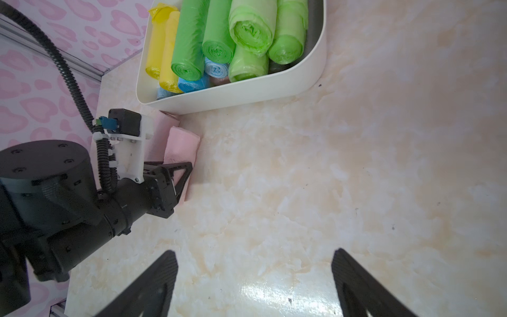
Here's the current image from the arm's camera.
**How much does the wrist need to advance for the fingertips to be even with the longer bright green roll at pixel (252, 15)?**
Close to 6.5 inches.

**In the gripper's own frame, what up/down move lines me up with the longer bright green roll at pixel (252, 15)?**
It's 5.1 inches up in the gripper's frame.

